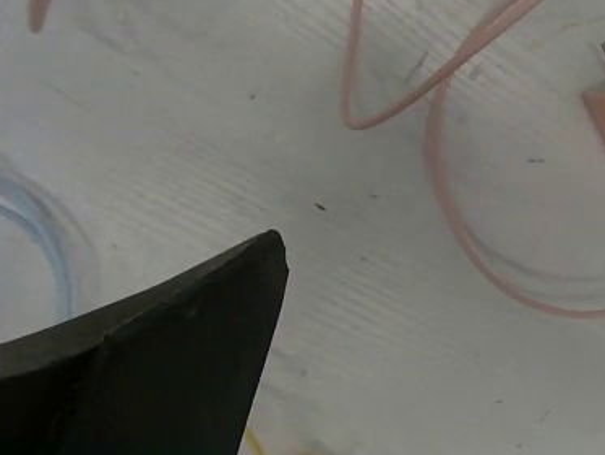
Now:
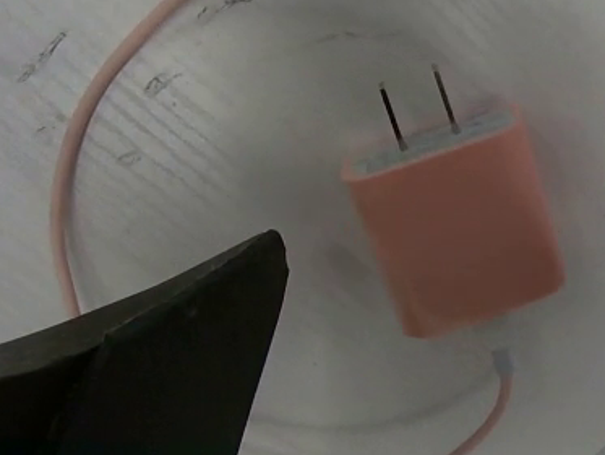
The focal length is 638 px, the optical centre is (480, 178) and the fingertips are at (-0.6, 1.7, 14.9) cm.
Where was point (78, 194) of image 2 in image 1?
[439, 145]
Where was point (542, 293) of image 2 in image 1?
out of view
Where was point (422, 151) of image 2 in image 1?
out of view
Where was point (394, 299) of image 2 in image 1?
out of view
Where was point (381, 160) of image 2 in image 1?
out of view
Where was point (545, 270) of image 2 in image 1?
out of view
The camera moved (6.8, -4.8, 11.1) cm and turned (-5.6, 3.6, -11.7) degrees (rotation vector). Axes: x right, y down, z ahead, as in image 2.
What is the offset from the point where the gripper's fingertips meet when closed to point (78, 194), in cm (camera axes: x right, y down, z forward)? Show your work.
Same point in image 1: (439, 145)
Lens distortion: small
Corrected for the turn = (439, 145) rotated by (5.6, -3.6, 11.7) degrees = (412, 70)
Disparity in x = 412 - 78 = 334 px
Pixels from centre = 412 - 480 = -68 px
Depth = (focal length * move right - pixels from centre * move ahead) / disparity = (638 * 6.8 - (-68) * 11.1) / 334 = (4338.4 - (-754.8)) / 334 = 5093.2 / 334 = 15.2 cm
Right of the camera ~ -9.7 cm
Down from the camera ~ 0.4 cm
From the fingertips = (right, down, depth) - fingertips = (-9.7, 0.4, 15.2) - (-0.6, 1.7, 14.9) = (-9.1, -1.3, 0.3) cm
Between the fingers? no
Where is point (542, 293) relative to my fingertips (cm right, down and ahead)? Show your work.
Same point in image 1: out of view, so can't triangulate
Estimated depth ~ 15.2 cm
Right of the camera = (x - centre x) * depth / focal length = (542 - 480) * 15.2 / 638 = 1.5 cm
Down from the camera = (y - centre y) * depth / focal length = (293 - 178) * 15.2 / 638 = 2.7 cm
From the fingertips = (right, down, depth) - fingertips = (1.5, 2.7, 15.2) - (-0.6, 1.7, 14.9) = (2.1, 1.0, 0.3) cm
Between the fingers? maybe
